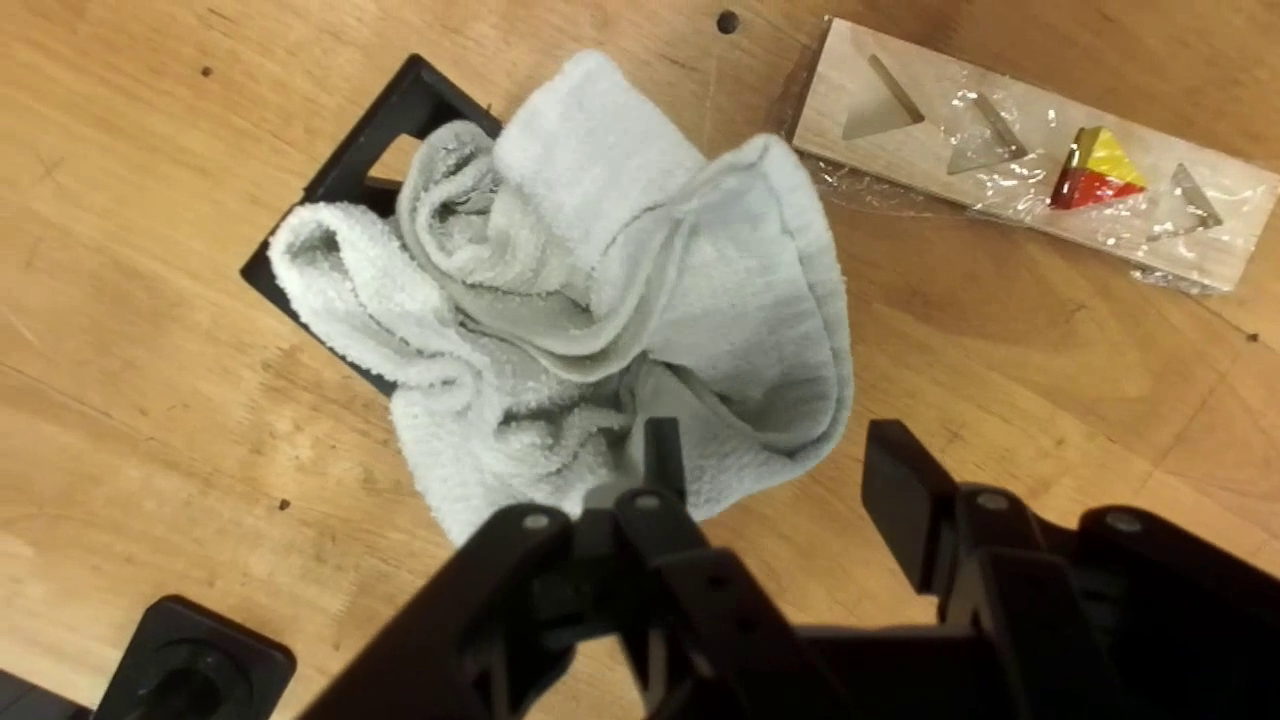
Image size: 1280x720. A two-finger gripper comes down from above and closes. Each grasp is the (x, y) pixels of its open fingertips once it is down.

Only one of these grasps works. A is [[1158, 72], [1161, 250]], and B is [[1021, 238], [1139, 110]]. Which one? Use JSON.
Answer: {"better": "B", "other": "slips"}

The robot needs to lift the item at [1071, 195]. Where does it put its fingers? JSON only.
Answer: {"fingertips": [[1078, 86], [1094, 260]]}

